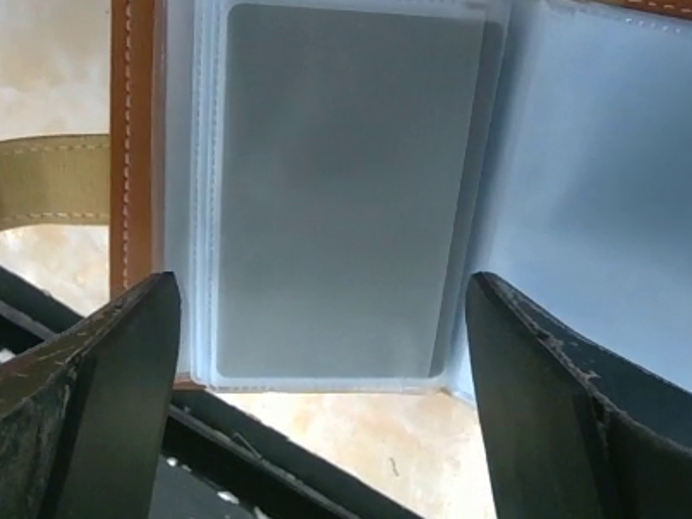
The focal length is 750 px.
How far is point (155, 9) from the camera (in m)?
0.137
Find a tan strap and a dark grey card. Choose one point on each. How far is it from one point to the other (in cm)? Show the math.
Tan strap: at (30, 179), depth ~ 14.4 cm
Dark grey card: at (349, 83), depth ~ 14.4 cm
Gap in the image plane ~ 6.5 cm
Depth gap = 14.4 - 14.4 = 0.0 cm
Straight-line distance = sqrt(gap in the image plane**2 + depth gap**2) = sqrt(6.5**2 + 0.0**2) = 6.5 cm
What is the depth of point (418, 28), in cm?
14.2
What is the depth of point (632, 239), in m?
0.145
